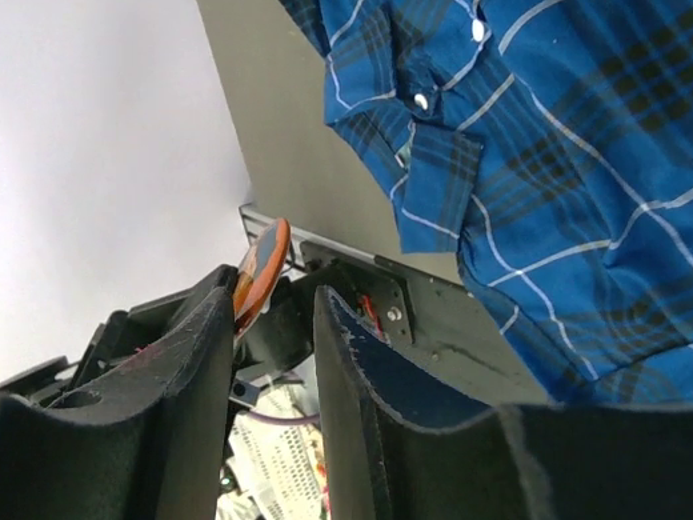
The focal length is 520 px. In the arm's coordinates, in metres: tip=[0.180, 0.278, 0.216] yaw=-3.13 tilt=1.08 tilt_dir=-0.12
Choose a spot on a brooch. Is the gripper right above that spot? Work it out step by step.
Brooch: pixel (261, 267)
Where the gripper would land: (649, 135)
Error right in the picture ≈ -0.011 m
Error up in the picture ≈ -0.002 m
Picture right, in the arm's axes = (cos(yaw), sin(yaw)) = (cos(-3.13), sin(-3.13)) = (-1.000, -0.012)
Picture up, in the arm's axes = (-sin(yaw), cos(yaw)) = (0.012, -1.000)
Move = error right · picture right + error up · picture up = -0.011 · (-1.000, -0.012) + (-0.002) · (0.012, -1.000) = (0.011, 0.002) m
Target = tip + move = (0.180, 0.278) + (0.011, 0.002) = (0.191, 0.280) m
Length of the move = √(0.011² + 0.002²) = 0.011 m
Lined up (within 0.02 m)? 0.011 < 0.02, so yes
